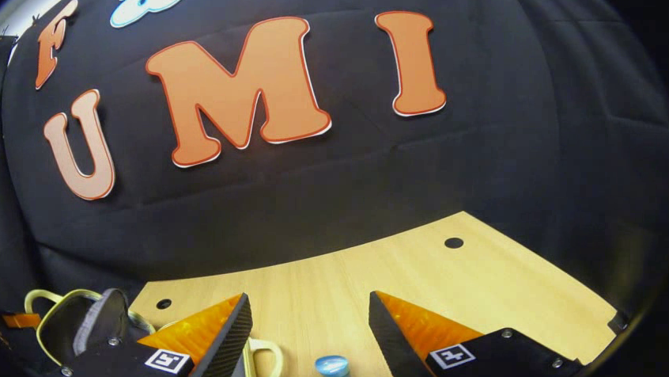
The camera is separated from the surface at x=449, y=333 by 9 centimeters.
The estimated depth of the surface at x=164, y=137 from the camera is 44 centimeters.
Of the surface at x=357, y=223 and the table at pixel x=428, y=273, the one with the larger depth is the surface at x=357, y=223.
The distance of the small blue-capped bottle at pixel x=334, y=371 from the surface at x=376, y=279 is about 34 centimeters.
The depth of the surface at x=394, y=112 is 55 centimeters.
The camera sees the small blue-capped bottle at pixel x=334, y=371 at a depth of 23 centimeters.
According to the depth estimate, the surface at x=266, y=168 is 53 centimeters from the camera.
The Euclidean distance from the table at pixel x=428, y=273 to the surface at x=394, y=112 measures 42 centimeters.
